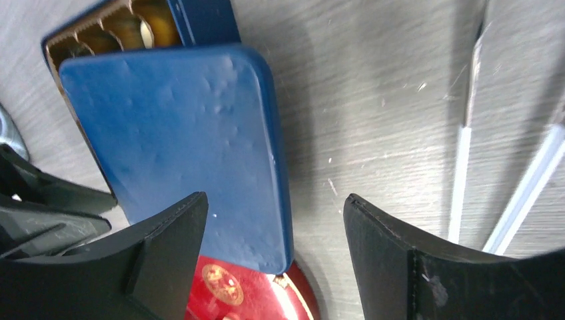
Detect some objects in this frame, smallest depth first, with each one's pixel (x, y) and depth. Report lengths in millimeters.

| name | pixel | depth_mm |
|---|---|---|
| blue plastic box | [164, 121] | 212 |
| brown divided tray | [116, 25] | 230 |
| red round container | [220, 290] | 400 |

